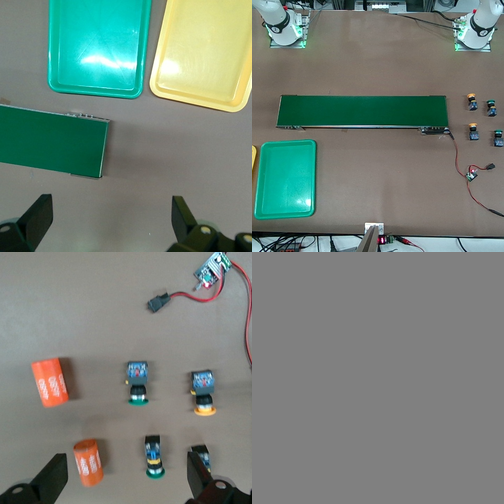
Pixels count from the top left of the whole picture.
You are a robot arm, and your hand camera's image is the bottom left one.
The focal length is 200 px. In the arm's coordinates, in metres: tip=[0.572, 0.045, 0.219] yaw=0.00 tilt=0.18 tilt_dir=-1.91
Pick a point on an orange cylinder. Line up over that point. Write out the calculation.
Orange cylinder: pixel (88, 462)
Spot straight below the gripper: (142, 386)
Error right in the picture: about -0.104 m
Error up in the picture: about -0.146 m
Picture right, in the arm's axes = (cos(yaw), sin(yaw)) = (cos(0.00), sin(0.00)) = (1.000, 0.000)
Picture up, in the arm's axes = (-sin(yaw), cos(yaw)) = (0.000, 1.000)
Move = error right * picture right + error up * picture up = -0.104 * (1.000, 0.000) + (-0.146) * (0.000, 1.000) = (-0.104, -0.146) m
Target = tip + move = (0.572, 0.045) + (-0.104, -0.146) = (0.468, -0.101) m
Length of the move = sqrt((-0.104)^2 + (-0.146)^2) = 0.179 m
Lined up before the move (within 0.02 m)? 0.179 >= 0.02, so no
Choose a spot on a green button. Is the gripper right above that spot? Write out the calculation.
Green button: pixel (154, 457)
Spot straight below the gripper: (142, 386)
Error right in the picture: about 0.020 m
Error up in the picture: about -0.137 m
Picture right, in the arm's axes = (cos(yaw), sin(yaw)) = (cos(0.00), sin(0.00)) = (1.000, 0.000)
Picture up, in the arm's axes = (-sin(yaw), cos(yaw)) = (0.000, 1.000)
Move = error right * picture right + error up * picture up = 0.020 * (1.000, 0.000) + (-0.137) * (0.000, 1.000) = (0.020, -0.137) m
Target = tip + move = (0.572, 0.045) + (0.020, -0.137) = (0.592, -0.092) m
Length of the move = sqrt(0.020^2 + (-0.137)^2) = 0.138 m
Lined up (within 0.02 m)? 0.138 >= 0.02, so no
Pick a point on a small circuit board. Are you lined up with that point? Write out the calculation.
Small circuit board: pixel (212, 270)
Spot straight below the gripper: (142, 386)
Error right in the picture: about 0.116 m
Error up in the picture: about 0.189 m
Picture right, in the arm's axes = (cos(yaw), sin(yaw)) = (cos(0.00), sin(0.00)) = (1.000, 0.000)
Picture up, in the arm's axes = (-sin(yaw), cos(yaw)) = (0.000, 1.000)
Move = error right * picture right + error up * picture up = 0.116 * (1.000, 0.000) + 0.189 * (0.000, 1.000) = (0.116, 0.189) m
Target = tip + move = (0.572, 0.045) + (0.116, 0.189) = (0.688, 0.234) m
Length of the move = sqrt(0.116^2 + 0.189^2) = 0.222 m
Lined up (within 0.02 m)? 0.222 >= 0.02, so no
